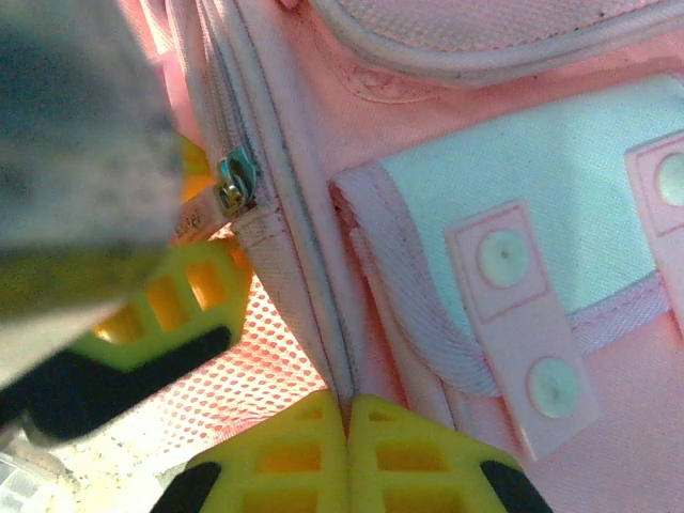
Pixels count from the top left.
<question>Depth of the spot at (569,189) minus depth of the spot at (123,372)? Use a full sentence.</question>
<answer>From the viewpoint, the spot at (569,189) is farther than the spot at (123,372) by approximately 0.035 m.</answer>
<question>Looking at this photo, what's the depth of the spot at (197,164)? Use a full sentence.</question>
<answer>From the look of it, the spot at (197,164) is 0.107 m from the camera.</answer>
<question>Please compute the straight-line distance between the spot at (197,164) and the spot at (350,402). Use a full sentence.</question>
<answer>Measured point to point, the spot at (197,164) and the spot at (350,402) are 0.070 m apart.</answer>
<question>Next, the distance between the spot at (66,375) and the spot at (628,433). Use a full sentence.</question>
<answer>distance from the spot at (66,375) to the spot at (628,433) is roughly 0.137 m</answer>
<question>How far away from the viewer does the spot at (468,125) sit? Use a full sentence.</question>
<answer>The camera sees the spot at (468,125) at a depth of 0.110 m.</answer>
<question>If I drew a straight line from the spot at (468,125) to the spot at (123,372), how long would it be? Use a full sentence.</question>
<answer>The spot at (468,125) and the spot at (123,372) sit about 0.098 m from each other.</answer>
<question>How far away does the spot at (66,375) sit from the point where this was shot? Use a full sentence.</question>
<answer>Seen from the camera, the spot at (66,375) lies at a depth of 0.064 m.</answer>
